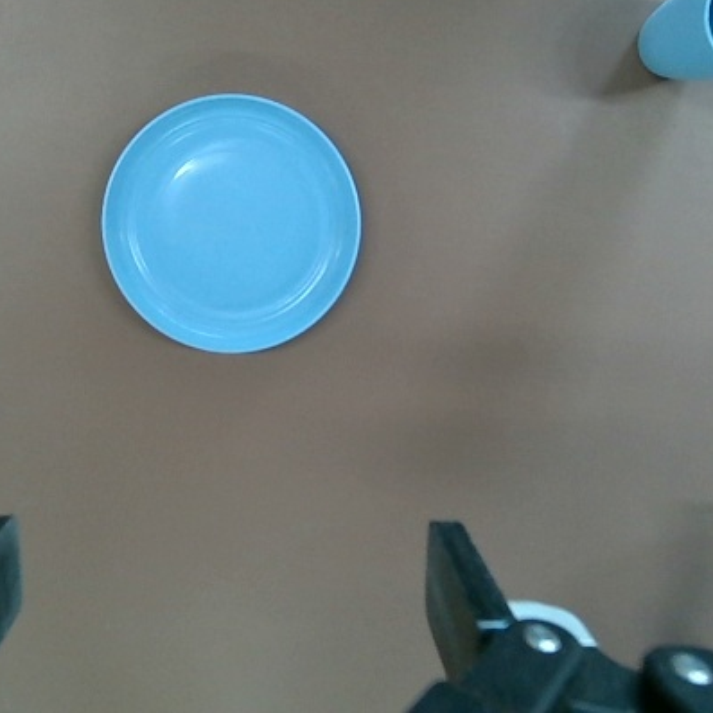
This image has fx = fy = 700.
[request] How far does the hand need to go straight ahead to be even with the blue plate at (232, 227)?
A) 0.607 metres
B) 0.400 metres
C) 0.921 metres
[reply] B) 0.400 metres
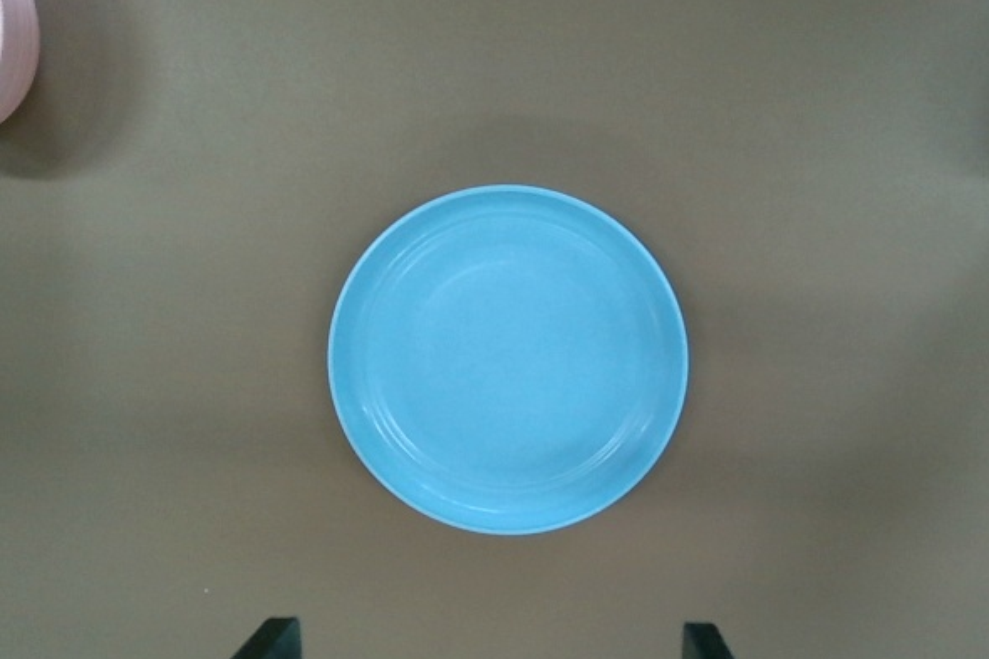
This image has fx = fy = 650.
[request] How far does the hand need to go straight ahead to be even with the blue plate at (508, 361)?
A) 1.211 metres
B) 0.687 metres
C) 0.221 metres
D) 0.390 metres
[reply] C) 0.221 metres
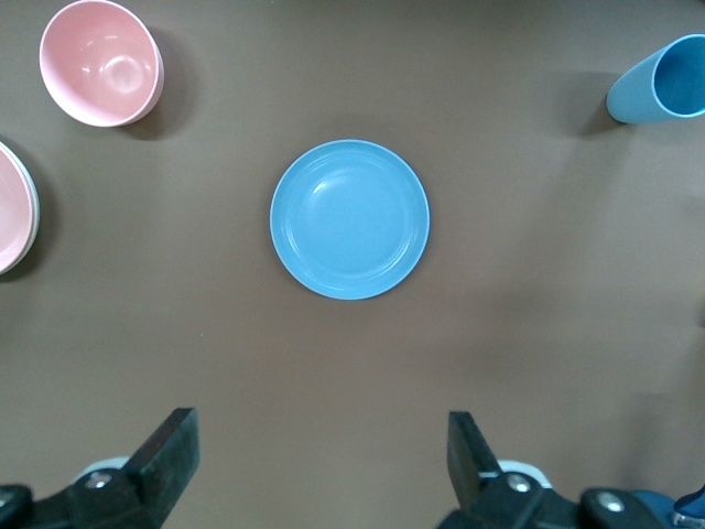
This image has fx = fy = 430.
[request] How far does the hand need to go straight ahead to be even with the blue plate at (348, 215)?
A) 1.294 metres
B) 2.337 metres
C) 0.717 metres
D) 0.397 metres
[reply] D) 0.397 metres
